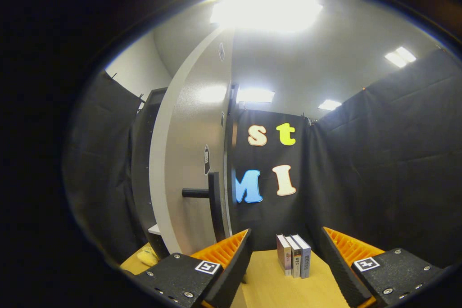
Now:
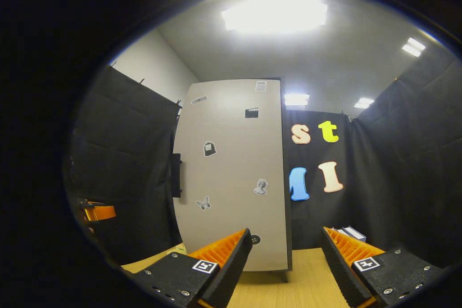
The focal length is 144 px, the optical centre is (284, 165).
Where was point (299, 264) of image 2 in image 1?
[254, 266]
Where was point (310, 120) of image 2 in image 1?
[269, 121]
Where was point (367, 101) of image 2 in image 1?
[333, 104]
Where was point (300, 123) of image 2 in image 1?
[258, 124]
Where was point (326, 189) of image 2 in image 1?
[279, 192]
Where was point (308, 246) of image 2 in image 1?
[263, 248]
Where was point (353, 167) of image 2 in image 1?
[307, 171]
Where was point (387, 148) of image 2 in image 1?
[342, 156]
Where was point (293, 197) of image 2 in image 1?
[247, 199]
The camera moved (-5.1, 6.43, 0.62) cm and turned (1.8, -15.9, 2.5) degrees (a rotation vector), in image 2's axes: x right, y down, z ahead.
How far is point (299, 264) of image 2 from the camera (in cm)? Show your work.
Match in image 1: (254, 266)
Lens distortion: too large to triangulate
Depth by eye ≈ 54.2 cm
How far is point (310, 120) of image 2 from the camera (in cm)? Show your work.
Match in image 1: (269, 121)
Lens distortion: too large to triangulate
Depth by eye ≈ 135.6 cm
